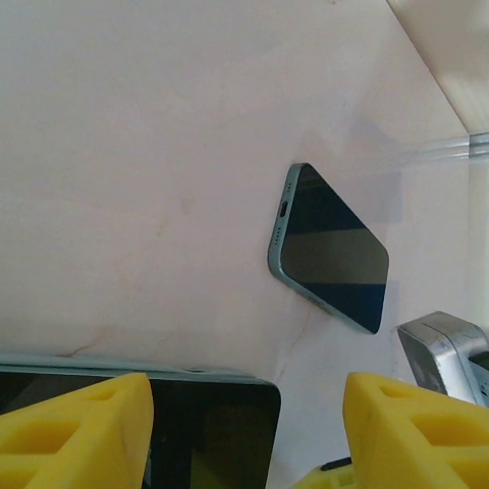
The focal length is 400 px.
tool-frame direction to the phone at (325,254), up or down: down
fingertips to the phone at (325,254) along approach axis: 6.0in
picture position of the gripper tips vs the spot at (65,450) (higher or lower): higher
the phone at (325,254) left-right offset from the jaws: 2.0in to the right
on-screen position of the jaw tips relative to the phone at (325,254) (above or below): below
